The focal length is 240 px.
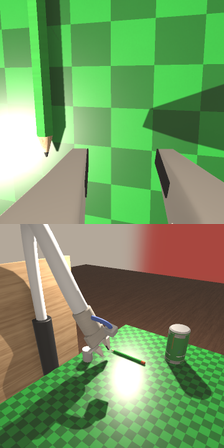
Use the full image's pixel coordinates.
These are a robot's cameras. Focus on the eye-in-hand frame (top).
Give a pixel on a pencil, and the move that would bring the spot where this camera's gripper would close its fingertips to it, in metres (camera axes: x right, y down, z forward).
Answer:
[40,72], offset (-0.041, -0.039, 0.018)

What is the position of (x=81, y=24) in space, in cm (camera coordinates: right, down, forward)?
(-1.6, -4.5, 12.2)

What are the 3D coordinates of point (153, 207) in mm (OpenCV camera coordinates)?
(22, 51, 129)

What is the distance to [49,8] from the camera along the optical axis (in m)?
0.124

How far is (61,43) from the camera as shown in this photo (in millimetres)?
126

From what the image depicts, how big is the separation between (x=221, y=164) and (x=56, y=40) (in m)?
0.104

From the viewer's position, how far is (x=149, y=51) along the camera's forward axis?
0.380ft

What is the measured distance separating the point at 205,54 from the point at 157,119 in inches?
1.46

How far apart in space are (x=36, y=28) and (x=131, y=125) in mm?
69

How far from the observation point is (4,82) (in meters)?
0.139

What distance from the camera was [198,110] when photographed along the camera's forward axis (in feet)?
0.378

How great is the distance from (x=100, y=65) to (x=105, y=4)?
0.097ft

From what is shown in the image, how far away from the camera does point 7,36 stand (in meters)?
0.133

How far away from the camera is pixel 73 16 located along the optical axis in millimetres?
122

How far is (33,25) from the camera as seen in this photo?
11.8cm
